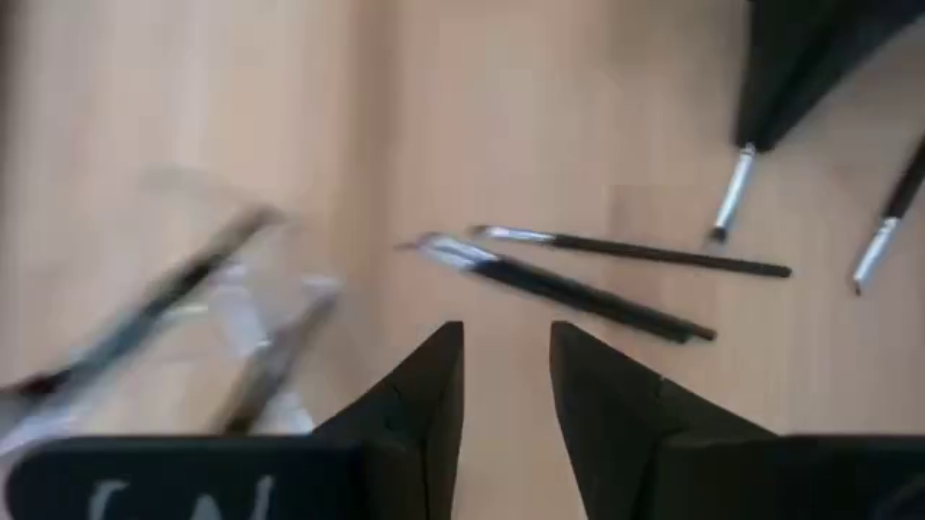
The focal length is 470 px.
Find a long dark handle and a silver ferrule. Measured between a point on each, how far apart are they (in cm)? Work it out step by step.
Long dark handle: at (509, 272), depth: about 23.1 cm
Silver ferrule: at (746, 156), depth: about 21.5 cm
Offset in the image plane: about 12.1 cm
Depth offset = 23.1 - 21.5 = 1.6 cm
Straight-line distance = sqrt(offset in the image plane^2 + depth offset^2) = sqrt(12.1^2 + 1.6^2) = 12.2 cm
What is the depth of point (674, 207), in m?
0.219
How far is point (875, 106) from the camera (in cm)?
20.7
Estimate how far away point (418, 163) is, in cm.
24.6
